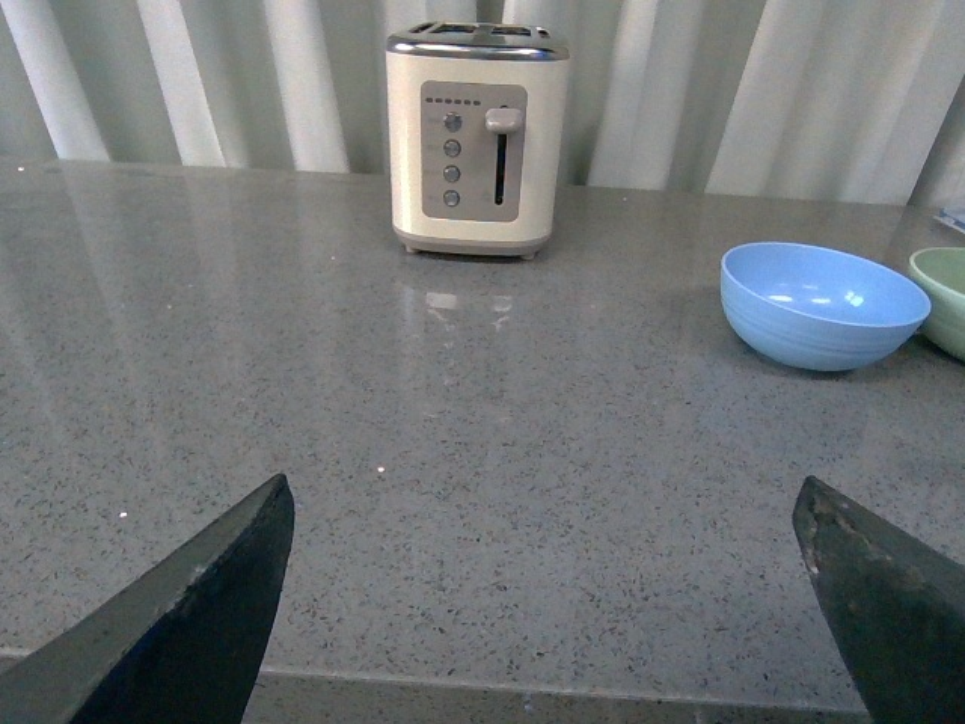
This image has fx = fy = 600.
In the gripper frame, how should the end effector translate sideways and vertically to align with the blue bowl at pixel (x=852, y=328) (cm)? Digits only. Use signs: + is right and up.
21.2, -8.6
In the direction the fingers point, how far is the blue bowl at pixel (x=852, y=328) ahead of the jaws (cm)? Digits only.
24.3
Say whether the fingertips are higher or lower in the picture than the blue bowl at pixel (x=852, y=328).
lower
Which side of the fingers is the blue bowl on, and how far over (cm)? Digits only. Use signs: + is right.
21.2
